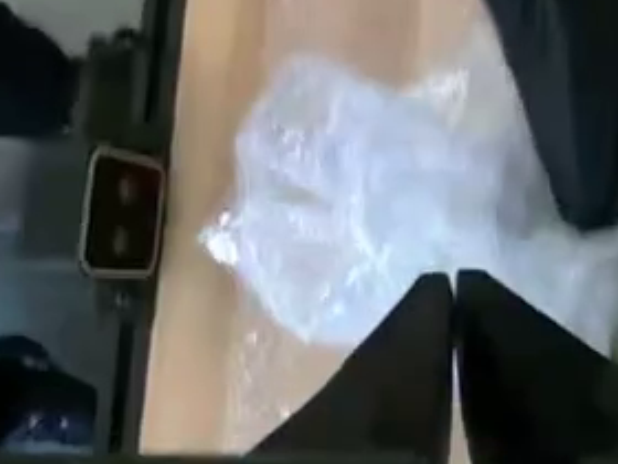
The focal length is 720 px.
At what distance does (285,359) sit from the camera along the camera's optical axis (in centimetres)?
27.9

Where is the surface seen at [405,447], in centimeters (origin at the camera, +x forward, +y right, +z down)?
(5.9, 0.8, 1.7)

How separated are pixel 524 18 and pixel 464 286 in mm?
57

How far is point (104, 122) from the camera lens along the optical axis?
0.866 feet

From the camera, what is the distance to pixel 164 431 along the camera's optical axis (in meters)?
0.291

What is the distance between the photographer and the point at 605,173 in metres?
0.142

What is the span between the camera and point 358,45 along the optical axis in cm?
28.0

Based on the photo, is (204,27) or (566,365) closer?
(566,365)

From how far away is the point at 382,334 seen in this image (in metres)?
0.081

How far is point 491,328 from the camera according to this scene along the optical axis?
0.083 m

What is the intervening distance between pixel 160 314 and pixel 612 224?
0.195 meters

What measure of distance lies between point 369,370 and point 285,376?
21.1cm

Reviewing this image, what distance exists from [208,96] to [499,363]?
0.238m

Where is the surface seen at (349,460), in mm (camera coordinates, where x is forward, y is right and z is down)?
(35, 2, 11)

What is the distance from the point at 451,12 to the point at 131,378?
0.191 m

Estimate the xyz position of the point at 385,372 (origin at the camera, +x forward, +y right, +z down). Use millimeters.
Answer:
(71, 8, 14)

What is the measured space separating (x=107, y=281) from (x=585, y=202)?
0.180 metres

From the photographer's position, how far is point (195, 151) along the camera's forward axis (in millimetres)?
297

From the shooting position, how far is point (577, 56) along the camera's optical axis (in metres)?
0.126
